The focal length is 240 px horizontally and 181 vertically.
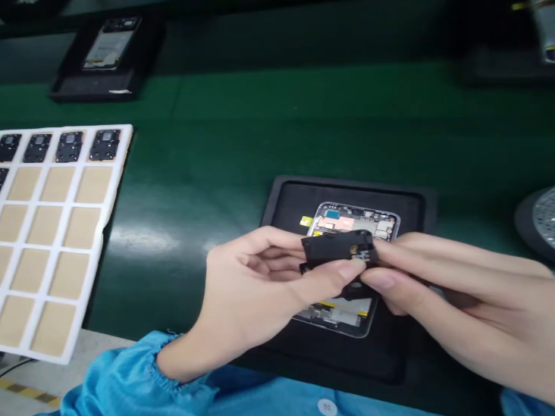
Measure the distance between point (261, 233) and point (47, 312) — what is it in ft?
0.989

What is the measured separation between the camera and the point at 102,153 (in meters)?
0.303

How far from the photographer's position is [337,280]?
15.8 cm

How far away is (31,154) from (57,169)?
6.2 centimetres

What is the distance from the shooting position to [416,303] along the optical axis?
167 mm

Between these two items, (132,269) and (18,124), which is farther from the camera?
(18,124)

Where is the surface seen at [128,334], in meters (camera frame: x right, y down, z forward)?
(-0.158, 0.186, 0.221)

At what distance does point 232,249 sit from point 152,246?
0.489ft

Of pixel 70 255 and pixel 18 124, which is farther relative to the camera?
pixel 18 124

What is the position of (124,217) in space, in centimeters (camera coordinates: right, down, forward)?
(-19.8, 1.5, 28.3)

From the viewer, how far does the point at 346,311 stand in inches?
10.00

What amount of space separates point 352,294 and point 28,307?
1.189 feet

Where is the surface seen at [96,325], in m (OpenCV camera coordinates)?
(-0.206, 0.186, 0.226)

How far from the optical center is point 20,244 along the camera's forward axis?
241 mm

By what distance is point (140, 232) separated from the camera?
274 mm

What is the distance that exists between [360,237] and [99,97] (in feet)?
1.529

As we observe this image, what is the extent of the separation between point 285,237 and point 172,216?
0.170 m

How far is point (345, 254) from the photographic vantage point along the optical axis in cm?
17.4

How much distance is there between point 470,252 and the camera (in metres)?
0.178

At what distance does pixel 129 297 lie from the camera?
24.2 cm
